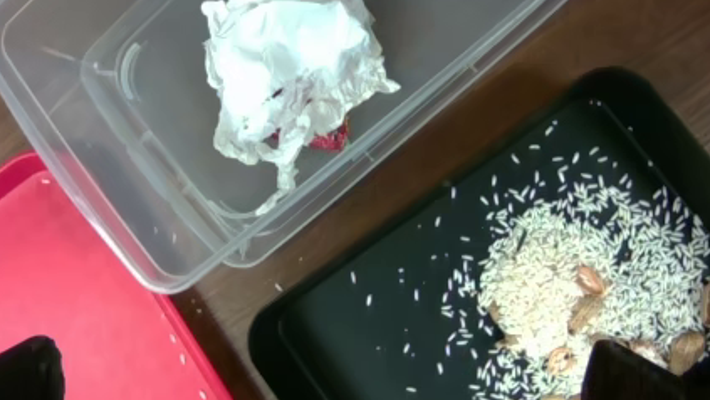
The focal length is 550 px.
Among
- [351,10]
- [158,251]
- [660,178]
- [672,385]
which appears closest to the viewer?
[672,385]

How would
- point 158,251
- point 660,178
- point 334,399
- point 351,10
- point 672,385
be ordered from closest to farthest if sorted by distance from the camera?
point 672,385
point 158,251
point 351,10
point 660,178
point 334,399

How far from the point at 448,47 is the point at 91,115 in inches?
9.12

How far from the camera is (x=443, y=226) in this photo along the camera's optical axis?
347 millimetres

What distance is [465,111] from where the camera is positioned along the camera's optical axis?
0.347 metres

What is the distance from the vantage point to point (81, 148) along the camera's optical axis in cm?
28.8

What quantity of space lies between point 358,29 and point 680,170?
203mm

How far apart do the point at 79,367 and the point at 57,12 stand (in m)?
0.237

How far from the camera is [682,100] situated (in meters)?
0.335

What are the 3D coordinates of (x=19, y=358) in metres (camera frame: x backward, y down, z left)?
(-0.081, 0.024, 0.051)

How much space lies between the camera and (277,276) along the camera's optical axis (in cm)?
36.1

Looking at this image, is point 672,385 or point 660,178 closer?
point 672,385

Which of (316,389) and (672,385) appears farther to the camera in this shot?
(316,389)

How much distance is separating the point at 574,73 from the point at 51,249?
37.0 cm

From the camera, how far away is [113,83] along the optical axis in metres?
0.361

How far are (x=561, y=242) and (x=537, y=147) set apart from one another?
0.060m

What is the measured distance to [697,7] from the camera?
332mm

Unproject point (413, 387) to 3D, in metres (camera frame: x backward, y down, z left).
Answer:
(-0.352, 0.117, -0.036)

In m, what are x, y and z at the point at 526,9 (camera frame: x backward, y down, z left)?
(-0.251, -0.088, -0.079)

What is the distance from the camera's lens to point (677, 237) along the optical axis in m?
0.334

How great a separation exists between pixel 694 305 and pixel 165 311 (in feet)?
1.071

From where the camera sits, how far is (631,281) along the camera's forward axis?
337mm
